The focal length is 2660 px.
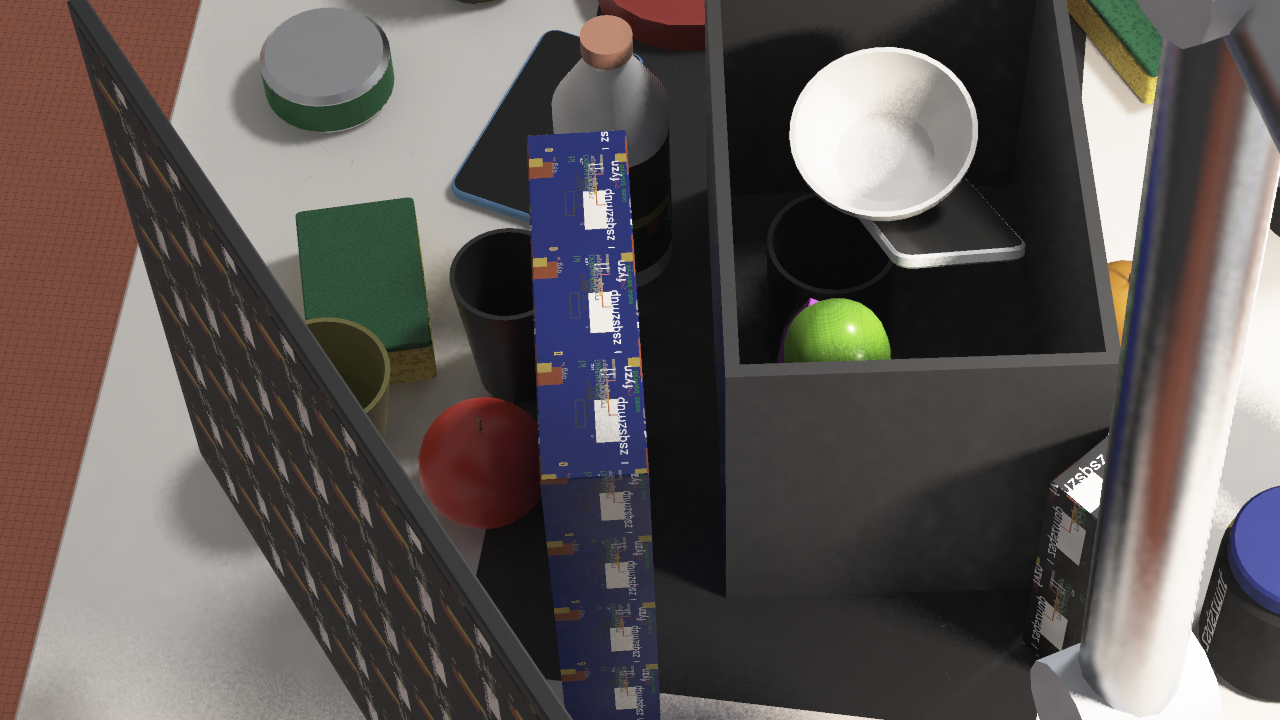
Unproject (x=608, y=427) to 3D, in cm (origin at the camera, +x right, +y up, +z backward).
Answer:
(-1.5, -3.2, -126.3)

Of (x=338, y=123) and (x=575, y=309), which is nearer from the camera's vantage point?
(x=575, y=309)

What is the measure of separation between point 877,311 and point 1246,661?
290 mm

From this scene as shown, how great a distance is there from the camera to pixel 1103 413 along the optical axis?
4.511 ft

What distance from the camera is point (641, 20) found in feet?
5.740

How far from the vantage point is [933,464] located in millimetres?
1411

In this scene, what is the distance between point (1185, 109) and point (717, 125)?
535 mm

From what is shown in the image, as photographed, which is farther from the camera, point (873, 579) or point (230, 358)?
point (873, 579)

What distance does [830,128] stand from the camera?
153.2 centimetres

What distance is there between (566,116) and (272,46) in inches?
10.94

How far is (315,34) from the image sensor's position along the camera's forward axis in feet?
5.690

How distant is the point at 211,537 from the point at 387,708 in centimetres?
33.7

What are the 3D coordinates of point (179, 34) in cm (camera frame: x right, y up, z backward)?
(-47.4, 33.5, -274.2)

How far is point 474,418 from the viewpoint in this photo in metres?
1.513

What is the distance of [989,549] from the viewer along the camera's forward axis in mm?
1483

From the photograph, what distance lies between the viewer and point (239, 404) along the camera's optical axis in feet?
4.024

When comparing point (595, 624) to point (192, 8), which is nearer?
point (595, 624)
